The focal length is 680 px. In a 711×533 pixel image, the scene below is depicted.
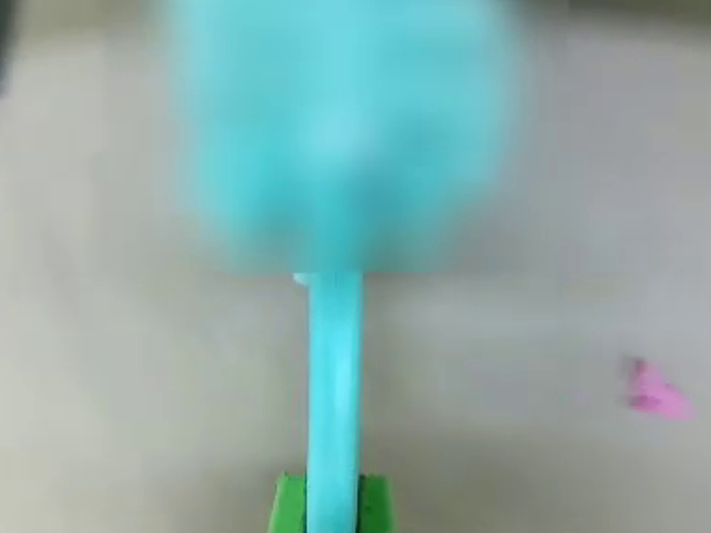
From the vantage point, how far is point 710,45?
19.5 cm

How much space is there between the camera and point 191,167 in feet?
0.688

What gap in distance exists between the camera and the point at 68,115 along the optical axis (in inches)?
8.46

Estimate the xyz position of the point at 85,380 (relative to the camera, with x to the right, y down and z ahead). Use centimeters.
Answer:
(-9.0, 3.8, 21.1)

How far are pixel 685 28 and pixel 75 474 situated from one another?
0.255 meters

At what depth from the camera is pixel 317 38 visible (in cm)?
12.2

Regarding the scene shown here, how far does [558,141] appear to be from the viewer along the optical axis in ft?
0.654

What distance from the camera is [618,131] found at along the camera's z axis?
0.648ft

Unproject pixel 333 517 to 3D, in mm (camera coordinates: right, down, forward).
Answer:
(-3, 45, 116)

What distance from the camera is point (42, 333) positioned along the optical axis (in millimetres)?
214

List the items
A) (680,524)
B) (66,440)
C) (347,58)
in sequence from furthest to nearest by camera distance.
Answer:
(66,440) → (680,524) → (347,58)

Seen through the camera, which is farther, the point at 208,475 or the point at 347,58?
the point at 208,475

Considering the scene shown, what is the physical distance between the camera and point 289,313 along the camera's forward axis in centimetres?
20.6

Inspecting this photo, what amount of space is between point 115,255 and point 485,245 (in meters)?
0.118

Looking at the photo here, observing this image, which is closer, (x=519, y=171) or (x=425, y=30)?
(x=425, y=30)

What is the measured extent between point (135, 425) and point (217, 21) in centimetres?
13.9

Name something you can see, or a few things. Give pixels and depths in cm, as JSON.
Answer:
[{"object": "pink scrap", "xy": [653, 391], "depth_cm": 19.4}, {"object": "teal duster", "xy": [335, 77], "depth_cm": 12.2}]

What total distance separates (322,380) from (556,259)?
0.343ft
